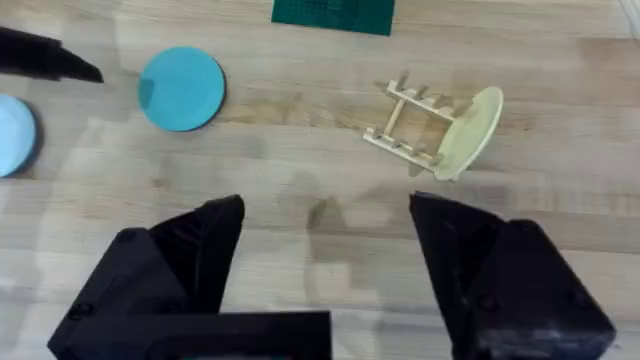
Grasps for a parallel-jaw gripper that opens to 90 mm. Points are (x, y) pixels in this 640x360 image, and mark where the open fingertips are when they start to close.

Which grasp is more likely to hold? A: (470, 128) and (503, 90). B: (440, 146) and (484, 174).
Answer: B

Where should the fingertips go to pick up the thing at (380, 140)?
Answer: [[462, 98], [511, 120]]

